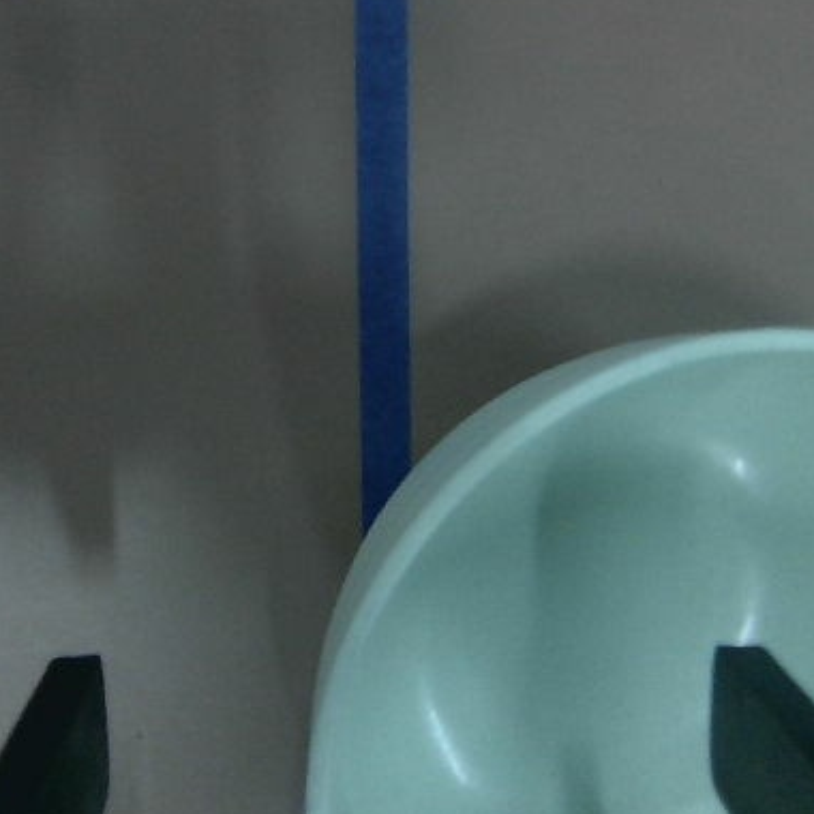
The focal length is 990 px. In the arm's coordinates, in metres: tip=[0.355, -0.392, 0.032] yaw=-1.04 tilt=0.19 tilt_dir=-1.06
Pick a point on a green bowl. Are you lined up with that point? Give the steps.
Green bowl: pixel (782, 489)
Going straight down, the gripper lands at: (369, 613)
Offset right in the image ~ 0.082 m
Offset up in the image ~ 0.019 m
Image right, in the arm's axes = (cos(yaw), sin(yaw)) = (cos(-1.04), sin(-1.04)) = (0.506, -0.862)
Image up, in the arm's axes = (-sin(yaw), cos(yaw)) = (0.862, 0.506)
Move = offset right * image right + offset up * image up = 0.082 * (0.506, -0.862) + 0.019 * (0.862, 0.506) = (0.058, -0.061) m
Target = tip + move = (0.355, -0.392) + (0.058, -0.061) = (0.413, -0.453) m
Distance to move = sqrt(0.058**2 + (-0.061)**2) = 0.084 m
Lined up (within 0.02 m)? 0.084 >= 0.02, so no
